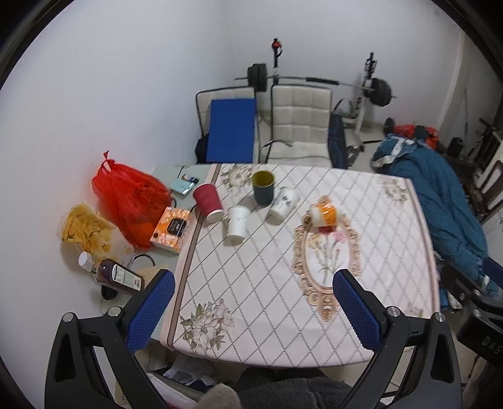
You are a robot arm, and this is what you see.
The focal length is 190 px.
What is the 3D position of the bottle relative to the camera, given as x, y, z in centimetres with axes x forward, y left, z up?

(37.1, 36.3, -15.2)

